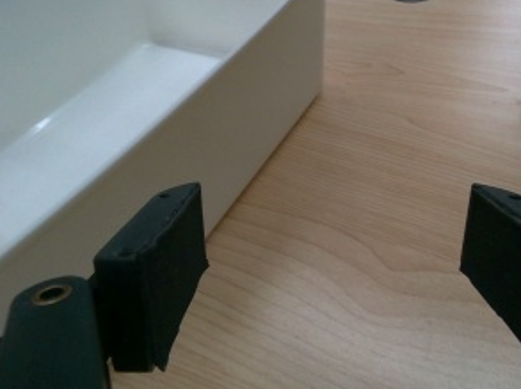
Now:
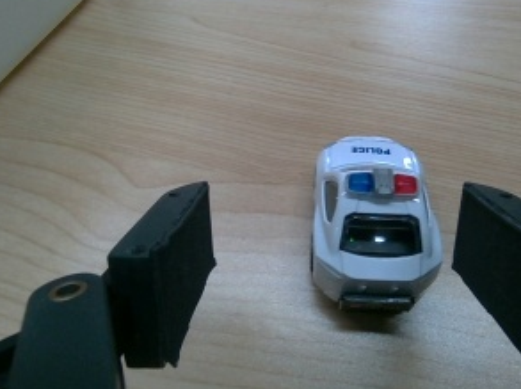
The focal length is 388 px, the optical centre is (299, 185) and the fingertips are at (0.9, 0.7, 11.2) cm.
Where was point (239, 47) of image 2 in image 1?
[456, 149]
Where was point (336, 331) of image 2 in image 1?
out of view
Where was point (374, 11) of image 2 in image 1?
out of view
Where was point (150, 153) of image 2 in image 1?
[396, 240]
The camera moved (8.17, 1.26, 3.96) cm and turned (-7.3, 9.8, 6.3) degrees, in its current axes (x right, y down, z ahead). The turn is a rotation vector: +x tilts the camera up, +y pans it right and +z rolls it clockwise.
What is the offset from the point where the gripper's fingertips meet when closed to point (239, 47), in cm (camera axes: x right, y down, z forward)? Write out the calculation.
Match in image 1: (456, 149)
Lens distortion: small
Without the rotation = (456, 149) rotated by (7.3, -9.8, -6.3) degrees = (378, 88)
Shift in x = 378 - 239 = 139 px
Pixels from centre = 378 - 299 = 79 px
Depth = (focal length × move right - pixels from centre × move ahead) / shift = (388 × 8.17 - 79 × 3.96) / 139 = (3169.96 - 312.84) / 139 = 2857.12 / 139 = 20.6 cm
Right of the camera = (x - centre x) × depth / focal length = (239 - 299) × 20.6 / 388 = -3.2 cm
Down from the camera = (y - centre y) × depth / focal length = (47 - 185) × 20.6 / 388 = -7.3 cm
Offset = (right, down, depth) - fingertips = (-3.2, -7.3, 20.6) - (0.9, 0.7, 11.2) = (-4.1, -8.0, 9.4) cm
Between the fingers? no
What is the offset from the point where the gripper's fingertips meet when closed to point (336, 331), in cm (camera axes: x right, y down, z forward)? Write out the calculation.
Match in image 1: out of view, so can't triangulate
Depth by eye ≈ 12.9 cm
Right of the camera = (x - centre x) × depth / focal length = (336 - 299) × 12.9 / 388 = 1.2 cm
Down from the camera = (y - centre y) × depth / focal length = (331 - 185) × 12.9 / 388 = 4.9 cm
Offset = (right, down, depth) - fingertips = (1.2, 4.9, 12.9) - (0.9, 0.7, 11.2) = (0.3, 4.2, 1.7) cm
Between the fingers? no
